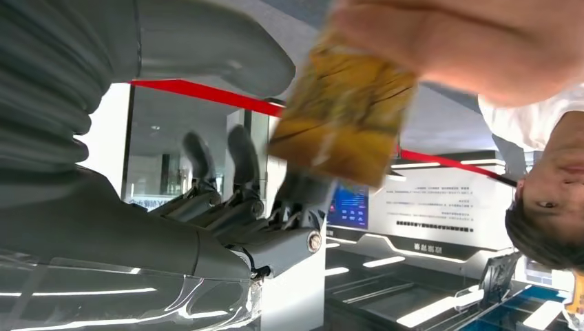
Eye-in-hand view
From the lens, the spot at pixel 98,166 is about two hundred seventy-six centimetres away.
